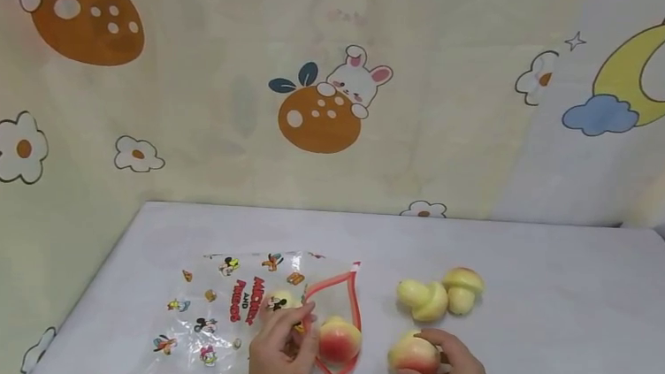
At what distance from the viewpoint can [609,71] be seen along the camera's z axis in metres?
0.58

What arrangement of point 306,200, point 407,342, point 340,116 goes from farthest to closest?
point 306,200 → point 340,116 → point 407,342

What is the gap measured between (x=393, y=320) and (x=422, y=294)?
0.210 ft

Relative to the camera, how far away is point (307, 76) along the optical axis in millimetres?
616

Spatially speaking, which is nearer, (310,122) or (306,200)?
(310,122)

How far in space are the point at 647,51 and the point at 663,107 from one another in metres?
0.12

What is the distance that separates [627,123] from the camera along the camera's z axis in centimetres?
63.2

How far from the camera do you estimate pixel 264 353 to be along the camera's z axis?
444mm

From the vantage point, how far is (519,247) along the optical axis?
2.385ft

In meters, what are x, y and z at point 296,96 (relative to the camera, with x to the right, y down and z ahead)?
(-0.055, -0.154, 0.645)

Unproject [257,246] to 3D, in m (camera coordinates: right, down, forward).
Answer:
(-0.132, 0.116, 0.724)

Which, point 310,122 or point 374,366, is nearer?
point 374,366

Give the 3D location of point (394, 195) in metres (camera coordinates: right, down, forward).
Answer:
(0.117, 0.018, 0.770)

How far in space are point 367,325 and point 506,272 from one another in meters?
0.26

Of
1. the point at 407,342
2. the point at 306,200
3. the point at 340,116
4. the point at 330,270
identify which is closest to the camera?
the point at 407,342

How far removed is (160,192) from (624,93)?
805 millimetres

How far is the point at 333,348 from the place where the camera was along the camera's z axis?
1.684 ft

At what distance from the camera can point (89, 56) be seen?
582mm

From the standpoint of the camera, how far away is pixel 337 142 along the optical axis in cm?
68.4

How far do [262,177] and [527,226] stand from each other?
0.53m

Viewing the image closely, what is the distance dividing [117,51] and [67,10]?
71 millimetres

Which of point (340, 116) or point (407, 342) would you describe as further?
point (340, 116)

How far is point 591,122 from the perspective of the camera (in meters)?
0.64
